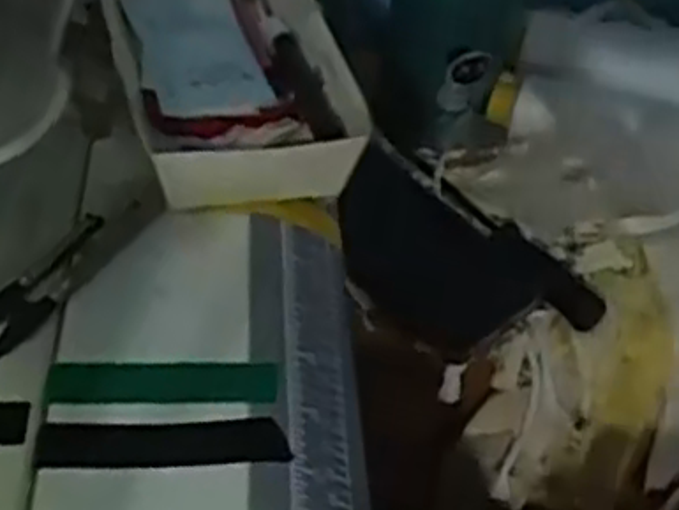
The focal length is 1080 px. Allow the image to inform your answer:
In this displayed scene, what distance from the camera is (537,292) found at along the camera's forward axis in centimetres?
66.2

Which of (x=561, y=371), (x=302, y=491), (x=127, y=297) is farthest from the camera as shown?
(x=561, y=371)

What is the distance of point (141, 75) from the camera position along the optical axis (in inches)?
19.06

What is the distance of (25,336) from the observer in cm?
37.3

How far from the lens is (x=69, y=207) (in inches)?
17.44

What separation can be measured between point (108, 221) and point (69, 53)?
12.2 centimetres

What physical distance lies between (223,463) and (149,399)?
0.037 meters

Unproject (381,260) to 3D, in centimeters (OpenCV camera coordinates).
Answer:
(2.6, 0.3, 66.4)

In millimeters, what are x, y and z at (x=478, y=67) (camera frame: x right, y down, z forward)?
(95, -128, 740)

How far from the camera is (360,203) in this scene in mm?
679

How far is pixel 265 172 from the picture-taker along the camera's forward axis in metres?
0.419

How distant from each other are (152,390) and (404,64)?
0.423 m

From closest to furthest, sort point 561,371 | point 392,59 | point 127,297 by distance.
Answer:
point 127,297 → point 561,371 → point 392,59

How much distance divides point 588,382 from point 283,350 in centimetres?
32.5

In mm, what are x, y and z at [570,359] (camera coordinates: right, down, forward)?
(135, 61, 646)

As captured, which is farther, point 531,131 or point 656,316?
point 531,131

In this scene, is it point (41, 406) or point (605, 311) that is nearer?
point (41, 406)

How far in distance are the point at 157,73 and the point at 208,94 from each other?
2.9 centimetres

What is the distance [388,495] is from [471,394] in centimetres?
12.7

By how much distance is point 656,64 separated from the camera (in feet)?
2.664

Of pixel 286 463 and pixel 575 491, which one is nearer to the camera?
pixel 286 463

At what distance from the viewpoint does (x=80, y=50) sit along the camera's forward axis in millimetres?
494

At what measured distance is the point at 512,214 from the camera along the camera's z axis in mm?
737
